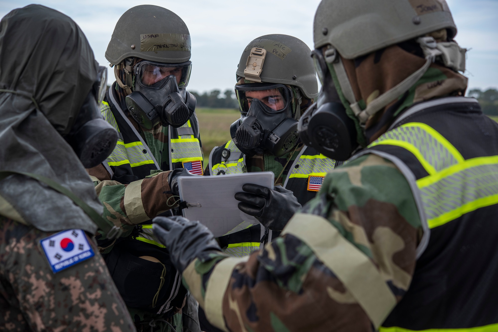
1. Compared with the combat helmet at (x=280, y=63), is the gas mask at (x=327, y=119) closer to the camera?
Yes.
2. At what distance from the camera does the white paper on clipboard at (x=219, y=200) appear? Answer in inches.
Maybe 55.5 in.
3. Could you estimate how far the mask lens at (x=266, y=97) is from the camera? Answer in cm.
It's roughly 171.7 cm from the lens.
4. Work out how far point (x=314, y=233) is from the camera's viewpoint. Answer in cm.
About 87.7 cm.
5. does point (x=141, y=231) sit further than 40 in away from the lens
Yes.
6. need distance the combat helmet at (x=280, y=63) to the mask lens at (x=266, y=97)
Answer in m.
Best guess: 0.118 m.
